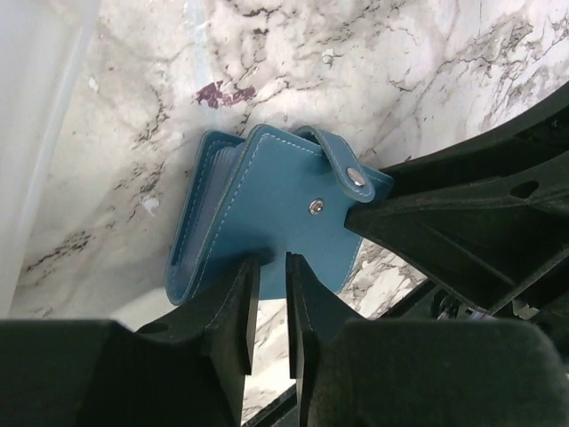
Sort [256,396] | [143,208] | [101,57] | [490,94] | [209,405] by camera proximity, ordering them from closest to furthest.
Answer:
[209,405] → [101,57] → [143,208] → [256,396] → [490,94]

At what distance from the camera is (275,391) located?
24.1 centimetres

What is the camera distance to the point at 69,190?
11.2 centimetres

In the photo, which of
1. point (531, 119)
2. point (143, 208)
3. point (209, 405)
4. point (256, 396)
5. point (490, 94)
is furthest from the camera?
point (490, 94)

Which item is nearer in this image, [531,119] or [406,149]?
[531,119]

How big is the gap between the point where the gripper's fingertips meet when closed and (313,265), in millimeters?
35

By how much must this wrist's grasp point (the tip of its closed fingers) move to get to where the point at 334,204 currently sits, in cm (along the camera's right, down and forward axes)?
(2.9, -2.5, 1.7)

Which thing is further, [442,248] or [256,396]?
[256,396]

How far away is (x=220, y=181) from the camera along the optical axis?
0.445 ft

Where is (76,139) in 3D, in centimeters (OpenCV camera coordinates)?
(-6.6, -2.4, 10.7)

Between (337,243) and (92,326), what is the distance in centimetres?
15.3

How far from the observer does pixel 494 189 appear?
0.457ft

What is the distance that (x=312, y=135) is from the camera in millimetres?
150

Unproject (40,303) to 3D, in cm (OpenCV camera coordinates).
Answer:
(-8.5, 3.0, 11.9)

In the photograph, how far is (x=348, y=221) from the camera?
17.8cm

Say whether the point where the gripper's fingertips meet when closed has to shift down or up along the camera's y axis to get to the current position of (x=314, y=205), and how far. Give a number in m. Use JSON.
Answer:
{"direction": "up", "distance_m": 0.025}

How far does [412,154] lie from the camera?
9.28 inches

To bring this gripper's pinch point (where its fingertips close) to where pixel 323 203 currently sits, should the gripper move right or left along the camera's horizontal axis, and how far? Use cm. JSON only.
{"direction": "right", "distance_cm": 2.3}

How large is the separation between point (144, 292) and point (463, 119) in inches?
9.88

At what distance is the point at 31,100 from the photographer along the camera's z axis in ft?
0.318

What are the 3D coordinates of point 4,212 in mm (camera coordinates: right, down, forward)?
(-84, -2, 103)

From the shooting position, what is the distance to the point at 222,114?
0.136m

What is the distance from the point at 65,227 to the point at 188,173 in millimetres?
46

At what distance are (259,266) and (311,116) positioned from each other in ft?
0.245

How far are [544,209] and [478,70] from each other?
167 millimetres

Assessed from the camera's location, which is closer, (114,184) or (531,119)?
(114,184)

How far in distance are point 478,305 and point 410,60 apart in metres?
0.136
